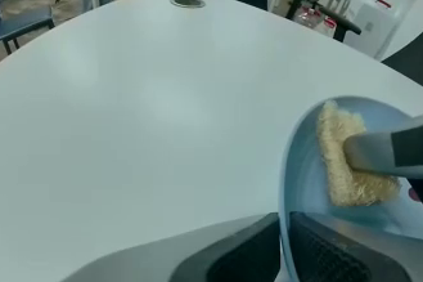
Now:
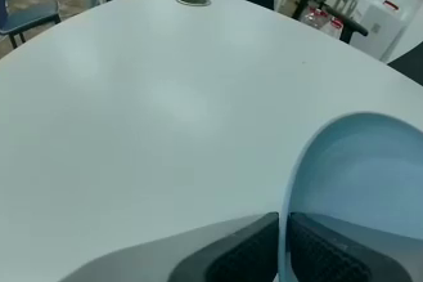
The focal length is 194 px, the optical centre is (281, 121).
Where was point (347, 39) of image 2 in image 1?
[341, 37]
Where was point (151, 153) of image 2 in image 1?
[150, 152]
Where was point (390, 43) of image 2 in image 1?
[383, 40]
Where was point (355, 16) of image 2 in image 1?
[348, 15]
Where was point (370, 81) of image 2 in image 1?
[364, 78]
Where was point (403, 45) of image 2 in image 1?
[396, 43]
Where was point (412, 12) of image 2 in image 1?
[404, 9]
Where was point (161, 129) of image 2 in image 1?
[159, 128]
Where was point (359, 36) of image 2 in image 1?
[352, 35]
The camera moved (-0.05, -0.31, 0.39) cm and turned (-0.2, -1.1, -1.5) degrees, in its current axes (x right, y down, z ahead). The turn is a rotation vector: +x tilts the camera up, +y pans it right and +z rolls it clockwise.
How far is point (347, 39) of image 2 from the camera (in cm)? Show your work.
Same point in image 1: (341, 37)
Lens distortion: too large to triangulate
Depth by eye ≈ 95.3 cm
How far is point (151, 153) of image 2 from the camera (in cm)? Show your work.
Same point in image 1: (150, 152)
Lens distortion: too large to triangulate
Depth by eye ≈ 11.6 cm
